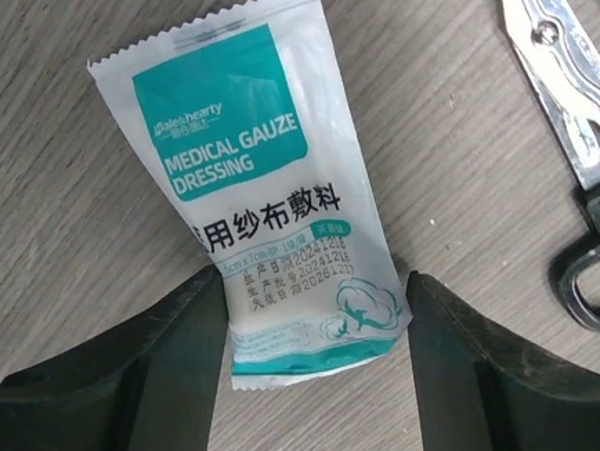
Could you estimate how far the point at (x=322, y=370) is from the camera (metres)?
around 0.152 metres

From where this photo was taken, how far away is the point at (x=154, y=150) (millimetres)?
around 135 millimetres

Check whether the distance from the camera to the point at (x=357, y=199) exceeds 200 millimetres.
no

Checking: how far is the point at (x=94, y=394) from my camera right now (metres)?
around 0.065 metres

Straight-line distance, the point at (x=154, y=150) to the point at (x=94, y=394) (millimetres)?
around 81 millimetres

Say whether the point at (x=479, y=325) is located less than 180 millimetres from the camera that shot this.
yes

